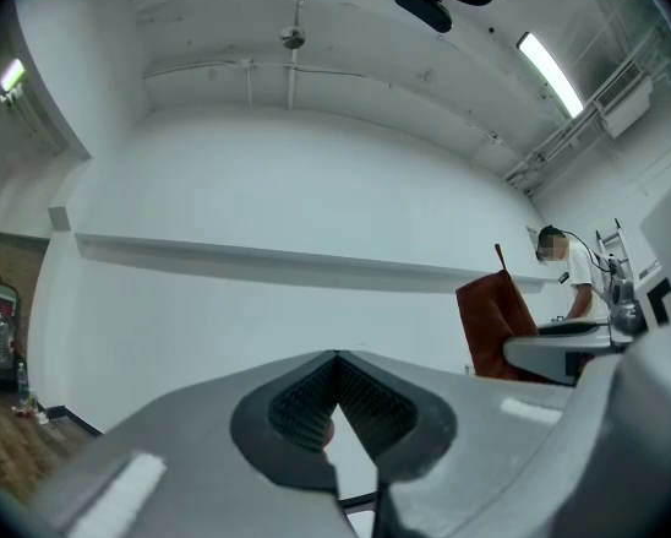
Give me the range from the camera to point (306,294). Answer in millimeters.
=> approx. 1084 mm
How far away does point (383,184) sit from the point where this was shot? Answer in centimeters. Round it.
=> approx. 131 cm
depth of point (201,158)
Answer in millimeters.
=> approx. 1032 mm
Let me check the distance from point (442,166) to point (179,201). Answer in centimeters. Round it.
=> approx. 235 cm
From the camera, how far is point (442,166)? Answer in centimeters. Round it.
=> approx. 163 cm
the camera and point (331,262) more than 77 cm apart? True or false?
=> true
